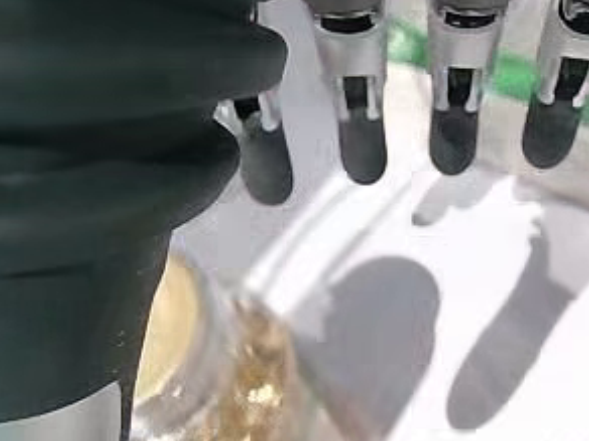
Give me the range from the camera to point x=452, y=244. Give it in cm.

Its depth is about 23.5 cm.

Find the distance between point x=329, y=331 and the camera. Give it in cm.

I'd estimate 24.0 cm.

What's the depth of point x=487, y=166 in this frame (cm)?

The depth is 24.3 cm.

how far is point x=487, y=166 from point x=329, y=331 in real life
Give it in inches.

Close to 3.6 in.

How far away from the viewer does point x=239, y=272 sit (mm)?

It's about 268 mm away.

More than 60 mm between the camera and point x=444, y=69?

Yes

